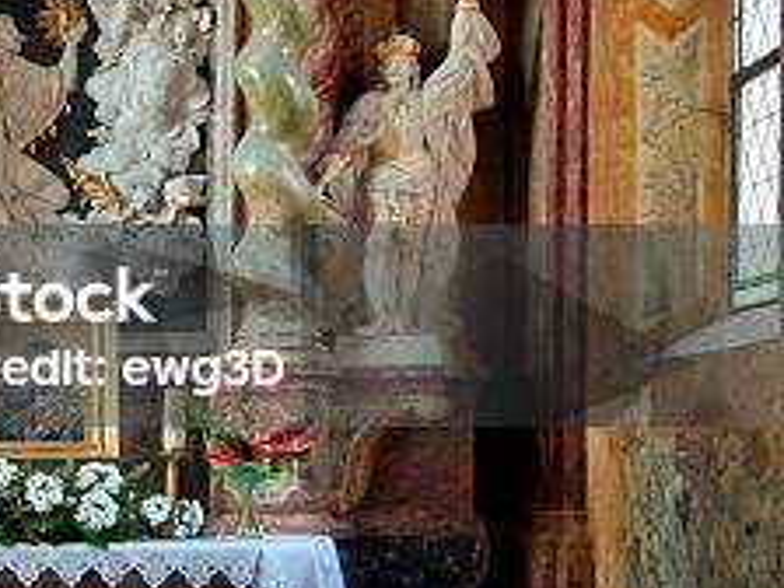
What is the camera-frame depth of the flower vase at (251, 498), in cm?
1229.7
